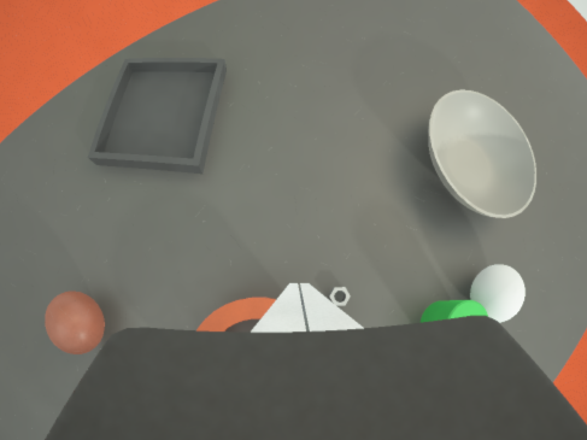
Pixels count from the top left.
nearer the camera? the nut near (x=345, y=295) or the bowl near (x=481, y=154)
nut
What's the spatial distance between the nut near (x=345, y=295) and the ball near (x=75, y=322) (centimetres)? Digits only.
23.0
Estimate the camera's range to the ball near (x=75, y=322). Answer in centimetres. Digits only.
20.2
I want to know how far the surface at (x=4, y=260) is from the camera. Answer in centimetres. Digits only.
25.1
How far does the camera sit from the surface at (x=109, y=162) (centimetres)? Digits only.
27.5
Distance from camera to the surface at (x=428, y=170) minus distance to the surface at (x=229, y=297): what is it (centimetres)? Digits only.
4.4
